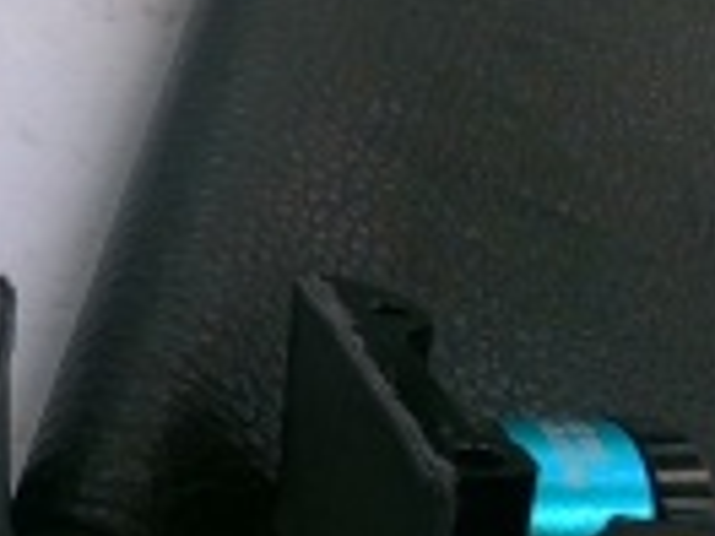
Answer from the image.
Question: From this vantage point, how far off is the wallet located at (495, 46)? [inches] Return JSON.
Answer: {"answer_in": 7.2}

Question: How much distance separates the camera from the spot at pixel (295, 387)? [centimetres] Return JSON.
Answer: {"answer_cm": 10.4}

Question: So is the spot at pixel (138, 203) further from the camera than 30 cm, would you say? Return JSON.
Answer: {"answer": false}

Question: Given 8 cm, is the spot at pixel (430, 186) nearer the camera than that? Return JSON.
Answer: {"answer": false}

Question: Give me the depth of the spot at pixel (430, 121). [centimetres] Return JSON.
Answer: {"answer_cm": 16.3}

